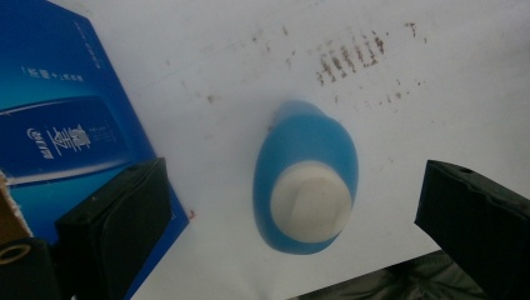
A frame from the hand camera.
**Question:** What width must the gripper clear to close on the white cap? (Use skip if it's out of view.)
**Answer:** 32 millimeters

